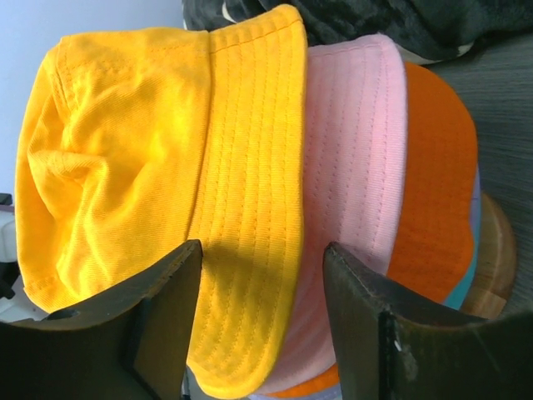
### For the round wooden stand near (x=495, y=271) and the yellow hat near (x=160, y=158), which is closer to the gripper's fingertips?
yellow hat

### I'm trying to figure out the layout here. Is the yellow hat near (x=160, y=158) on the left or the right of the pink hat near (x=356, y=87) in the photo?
left

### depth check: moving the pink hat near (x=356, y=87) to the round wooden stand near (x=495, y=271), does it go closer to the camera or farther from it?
farther

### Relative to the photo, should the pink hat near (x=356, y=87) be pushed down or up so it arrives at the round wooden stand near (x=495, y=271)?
down

